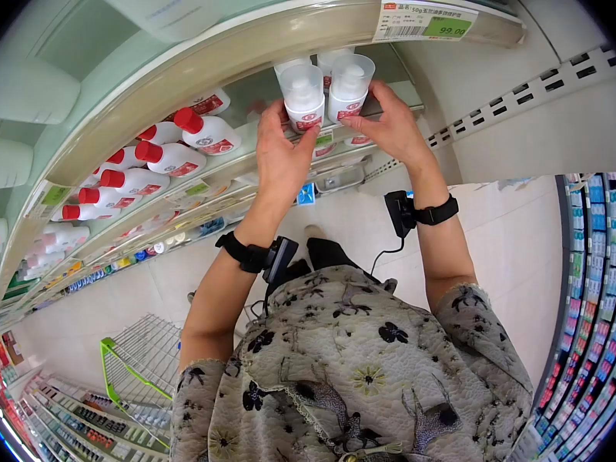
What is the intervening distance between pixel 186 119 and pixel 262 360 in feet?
0.854

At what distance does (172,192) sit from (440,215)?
42.0 centimetres

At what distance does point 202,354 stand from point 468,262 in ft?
1.329

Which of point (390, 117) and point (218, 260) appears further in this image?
point (218, 260)

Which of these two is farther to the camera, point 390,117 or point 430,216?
point 430,216

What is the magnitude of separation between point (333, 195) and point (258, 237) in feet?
3.291

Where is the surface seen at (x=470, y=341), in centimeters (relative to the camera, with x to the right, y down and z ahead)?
(17.4, 11.6, 18.7)

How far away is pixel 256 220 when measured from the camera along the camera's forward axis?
28.0cm

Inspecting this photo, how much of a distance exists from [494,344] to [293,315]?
0.236 meters

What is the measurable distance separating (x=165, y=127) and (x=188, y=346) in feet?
0.946

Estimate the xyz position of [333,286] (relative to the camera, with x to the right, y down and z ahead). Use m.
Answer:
(0.036, 0.078, 0.326)

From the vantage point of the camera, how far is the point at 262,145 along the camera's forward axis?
263mm

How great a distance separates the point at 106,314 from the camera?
1.402m

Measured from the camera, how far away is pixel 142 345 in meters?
0.635

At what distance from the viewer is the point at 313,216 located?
1288 mm

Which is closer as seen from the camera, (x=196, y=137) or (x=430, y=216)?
(x=196, y=137)

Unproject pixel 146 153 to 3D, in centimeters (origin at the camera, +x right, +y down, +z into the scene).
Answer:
(-18.3, -9.0, 21.4)

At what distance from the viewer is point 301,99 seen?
9.09 inches

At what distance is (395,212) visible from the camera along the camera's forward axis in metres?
0.346

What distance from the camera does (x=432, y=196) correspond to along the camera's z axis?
284 mm

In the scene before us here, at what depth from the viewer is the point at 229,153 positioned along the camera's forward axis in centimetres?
33.6
